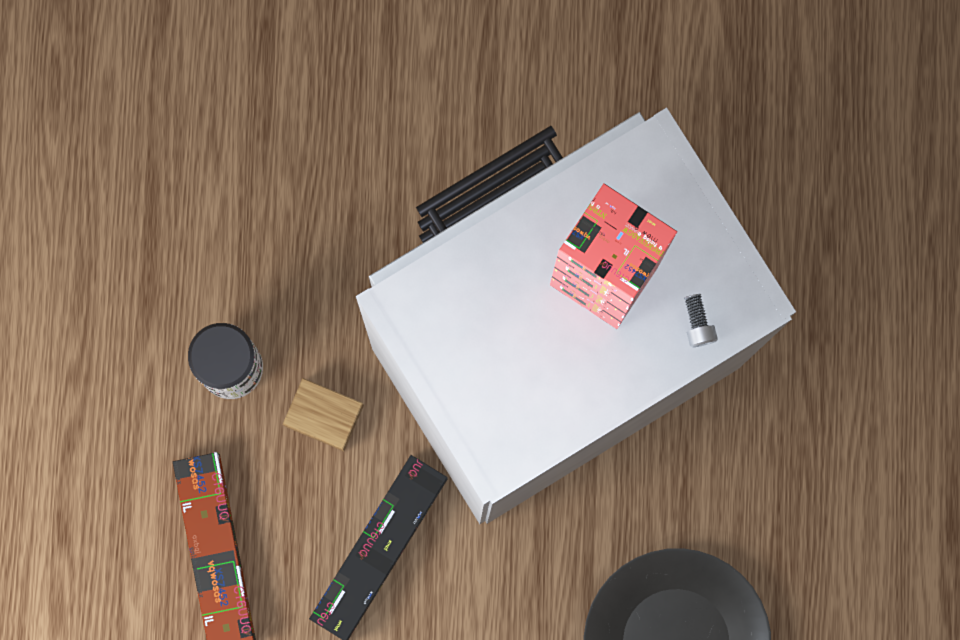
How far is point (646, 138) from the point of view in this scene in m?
2.293

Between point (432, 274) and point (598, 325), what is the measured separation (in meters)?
0.151

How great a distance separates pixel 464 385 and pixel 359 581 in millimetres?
443

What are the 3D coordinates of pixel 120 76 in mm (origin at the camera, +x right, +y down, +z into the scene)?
(-376, -255, 2741)

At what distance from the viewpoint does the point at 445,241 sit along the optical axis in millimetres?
2297

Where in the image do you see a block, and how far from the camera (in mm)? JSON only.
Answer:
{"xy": [323, 414], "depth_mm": 2668}

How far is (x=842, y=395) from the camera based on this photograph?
2708mm

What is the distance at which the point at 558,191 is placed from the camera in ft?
7.504

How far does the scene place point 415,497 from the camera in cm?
265.3

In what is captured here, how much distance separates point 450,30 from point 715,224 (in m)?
0.566

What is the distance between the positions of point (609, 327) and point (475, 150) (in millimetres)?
510

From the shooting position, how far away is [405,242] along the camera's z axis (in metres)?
2.723

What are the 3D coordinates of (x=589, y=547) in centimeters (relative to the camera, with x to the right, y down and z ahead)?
(11.2, 23.4, 268.8)

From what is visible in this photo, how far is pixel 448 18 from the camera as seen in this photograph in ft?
9.027

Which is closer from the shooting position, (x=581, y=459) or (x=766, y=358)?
(x=581, y=459)

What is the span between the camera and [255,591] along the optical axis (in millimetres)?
2680

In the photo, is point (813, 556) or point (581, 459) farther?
point (813, 556)

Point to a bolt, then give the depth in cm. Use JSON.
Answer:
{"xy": [699, 323], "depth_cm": 225.5}
